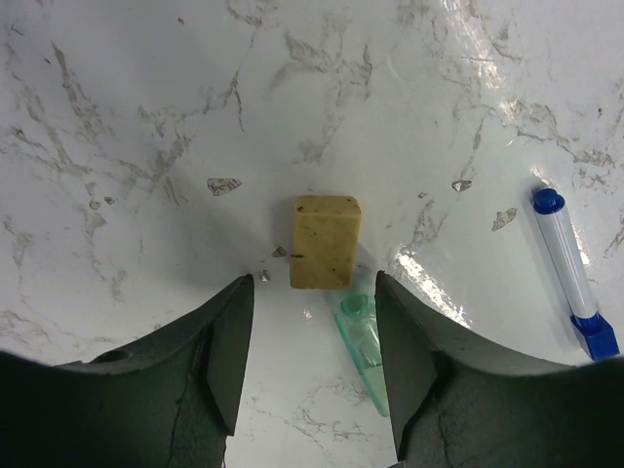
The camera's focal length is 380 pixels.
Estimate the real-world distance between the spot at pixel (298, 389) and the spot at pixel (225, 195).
115 millimetres
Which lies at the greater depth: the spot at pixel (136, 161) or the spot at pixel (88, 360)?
the spot at pixel (88, 360)
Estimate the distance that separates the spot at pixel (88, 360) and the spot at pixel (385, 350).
134 millimetres
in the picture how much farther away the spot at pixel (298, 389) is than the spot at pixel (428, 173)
64 millimetres
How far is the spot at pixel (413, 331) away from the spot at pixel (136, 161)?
97 millimetres
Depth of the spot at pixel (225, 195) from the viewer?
129 millimetres
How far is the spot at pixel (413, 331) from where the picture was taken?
89 millimetres
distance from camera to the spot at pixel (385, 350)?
124 millimetres
